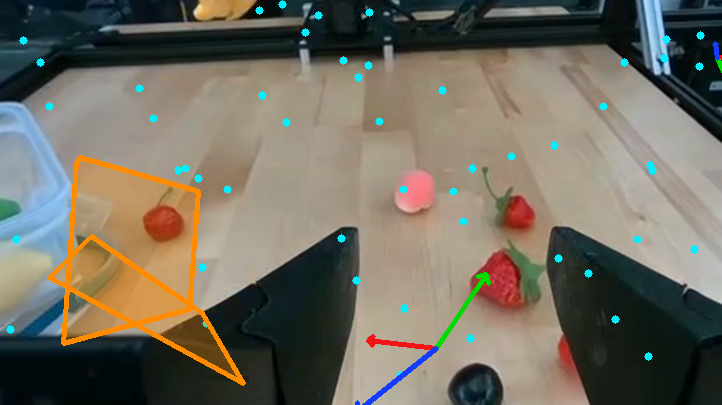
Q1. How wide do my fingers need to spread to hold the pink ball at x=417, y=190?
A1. 2.7cm.

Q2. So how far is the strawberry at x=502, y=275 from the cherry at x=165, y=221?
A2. 23.1cm.

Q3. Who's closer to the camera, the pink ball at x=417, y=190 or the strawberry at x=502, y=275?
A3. The strawberry.

